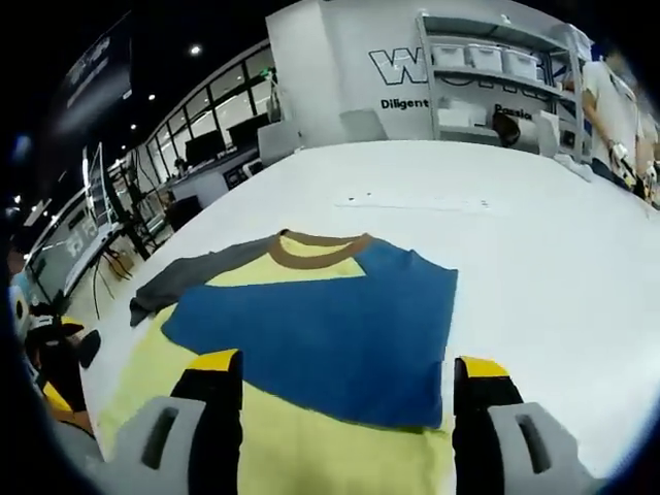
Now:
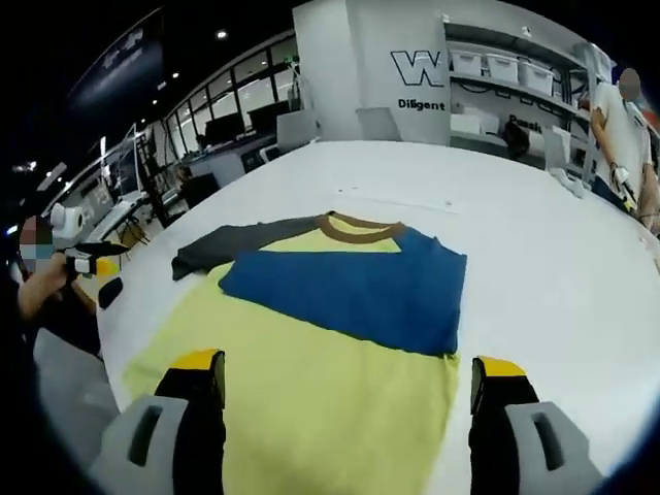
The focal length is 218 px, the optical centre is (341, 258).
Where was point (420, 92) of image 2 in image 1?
[402, 90]
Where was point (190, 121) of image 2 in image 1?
[170, 144]
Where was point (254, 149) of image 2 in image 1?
[236, 165]
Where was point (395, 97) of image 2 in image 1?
[377, 98]
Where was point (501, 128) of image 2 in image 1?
[489, 118]
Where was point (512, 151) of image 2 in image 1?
[503, 140]
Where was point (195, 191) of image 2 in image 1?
[179, 215]
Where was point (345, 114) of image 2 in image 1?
[329, 121]
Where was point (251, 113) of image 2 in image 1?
[230, 130]
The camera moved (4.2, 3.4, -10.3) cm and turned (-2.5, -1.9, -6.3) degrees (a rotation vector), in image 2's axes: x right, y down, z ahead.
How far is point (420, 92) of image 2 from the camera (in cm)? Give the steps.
Same point in image 1: (402, 90)
Lens distortion: too large to triangulate
Depth by eye ≈ 177.3 cm
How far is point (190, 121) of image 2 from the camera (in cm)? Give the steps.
Same point in image 1: (170, 144)
Lens distortion: too large to triangulate
Depth by eye ≈ 363.6 cm
